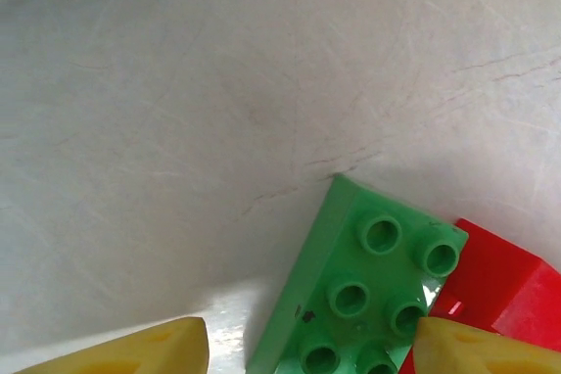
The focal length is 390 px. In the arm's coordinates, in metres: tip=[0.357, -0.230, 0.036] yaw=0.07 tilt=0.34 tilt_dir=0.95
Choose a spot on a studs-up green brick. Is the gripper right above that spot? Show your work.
Studs-up green brick: at (344, 300)
Spot straight below the gripper: (310, 338)
Offset right in the picture ~ 0.007 m
Offset up in the picture ~ 0.011 m
Picture right, in the arm's axes = (cos(yaw), sin(yaw)) = (cos(0.07), sin(0.07)) = (0.998, 0.070)
Picture up, in the arm's axes = (-sin(yaw), cos(yaw)) = (-0.070, 0.998)
Move = offset right * picture right + offset up * picture up = 0.007 * (0.998, 0.070) + 0.011 * (-0.070, 0.998) = (0.006, 0.011) m
New position = tip + move = (0.357, -0.230) + (0.006, 0.011) = (0.363, -0.219) m
Length of the move = sqrt(0.006**2 + 0.011**2) = 0.013 m
Lined up (within 0.02 m)? 0.013 < 0.02, so yes
